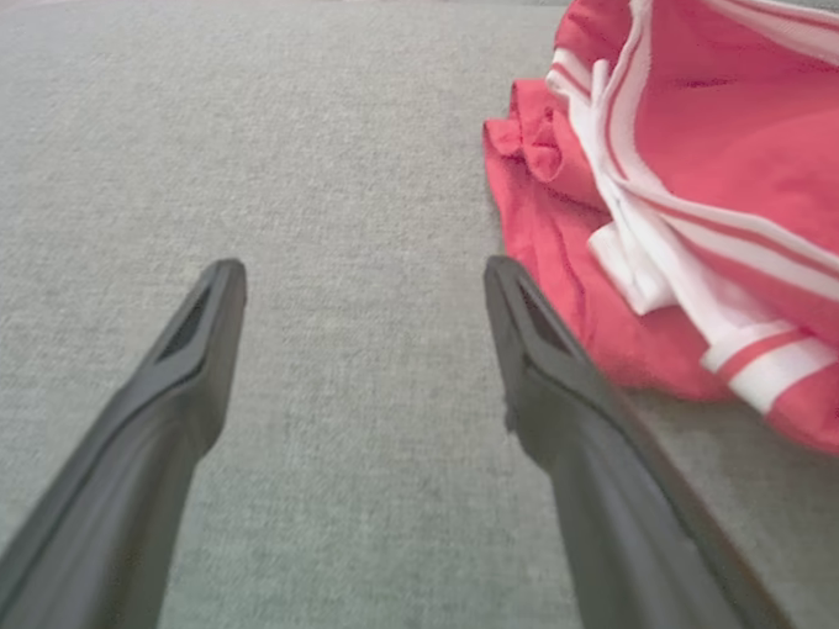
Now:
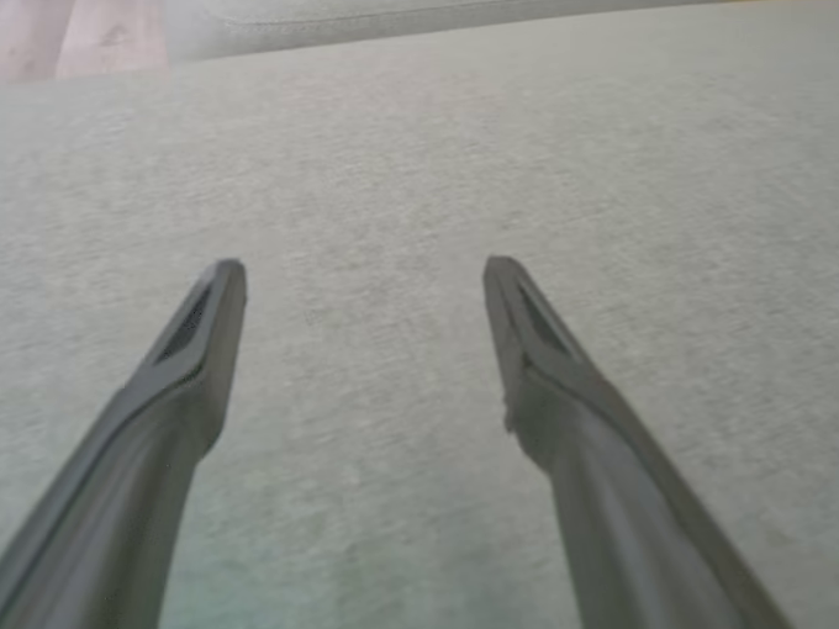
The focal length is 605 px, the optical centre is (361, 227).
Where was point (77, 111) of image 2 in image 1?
[483, 16]
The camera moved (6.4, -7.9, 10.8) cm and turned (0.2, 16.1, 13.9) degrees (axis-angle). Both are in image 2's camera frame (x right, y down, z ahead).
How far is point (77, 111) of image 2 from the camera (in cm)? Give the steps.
Match in image 1: (483, 16)
Lens distortion: small
Without the rotation = (483, 16) rotated by (-0.2, -16.1, -13.9) degrees = (259, 17)
Disparity in x = 259 - 77 = 182 px
Pixels from centre = 259 - 361 = -102 px
Depth = (focal length * move right - pixels from centre * move ahead) / disparity = (605 * 6.4 - (-102) * 10.8) / 182 = (3872 - (-1101.6)) / 182 = 4973.6 / 182 = 27.3 cm
